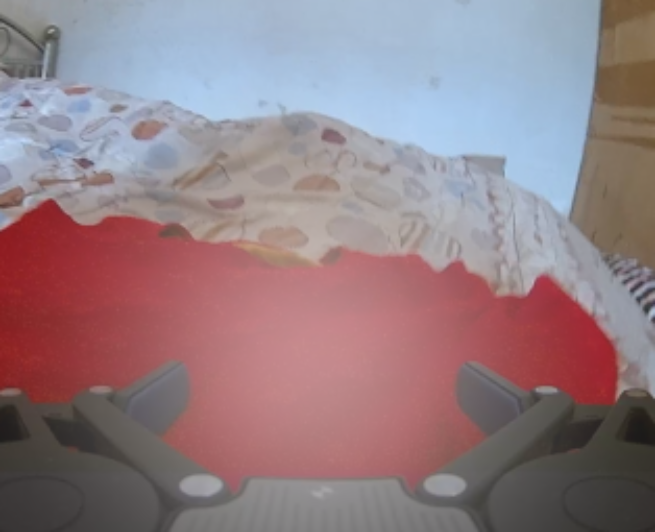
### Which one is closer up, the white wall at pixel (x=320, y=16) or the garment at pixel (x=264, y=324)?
The garment

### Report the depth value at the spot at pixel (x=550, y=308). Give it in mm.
253 millimeters

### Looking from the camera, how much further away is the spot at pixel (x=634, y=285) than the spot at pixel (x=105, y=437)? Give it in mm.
482 millimeters

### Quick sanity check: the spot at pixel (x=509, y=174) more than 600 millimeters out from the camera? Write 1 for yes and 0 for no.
1

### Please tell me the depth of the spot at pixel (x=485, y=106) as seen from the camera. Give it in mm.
1332 millimeters

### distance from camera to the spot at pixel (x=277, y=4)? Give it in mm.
1320 millimeters

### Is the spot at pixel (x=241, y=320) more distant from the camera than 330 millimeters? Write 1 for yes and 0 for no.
0

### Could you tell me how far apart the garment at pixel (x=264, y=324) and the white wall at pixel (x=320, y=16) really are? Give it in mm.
1443 millimeters

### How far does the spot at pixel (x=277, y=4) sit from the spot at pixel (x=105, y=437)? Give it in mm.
1615 millimeters

